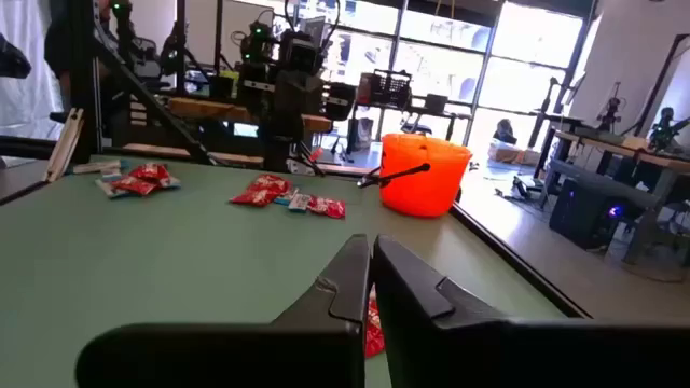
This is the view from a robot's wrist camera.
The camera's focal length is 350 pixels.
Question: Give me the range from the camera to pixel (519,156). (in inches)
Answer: About 184.2 in

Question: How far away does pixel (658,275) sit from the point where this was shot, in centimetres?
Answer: About 265.5 cm

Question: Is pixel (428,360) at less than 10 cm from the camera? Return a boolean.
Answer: True

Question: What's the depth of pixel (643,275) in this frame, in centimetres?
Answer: About 261.5 cm

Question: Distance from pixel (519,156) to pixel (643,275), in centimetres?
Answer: About 234.4 cm

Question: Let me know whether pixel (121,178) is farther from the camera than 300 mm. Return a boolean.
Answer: True

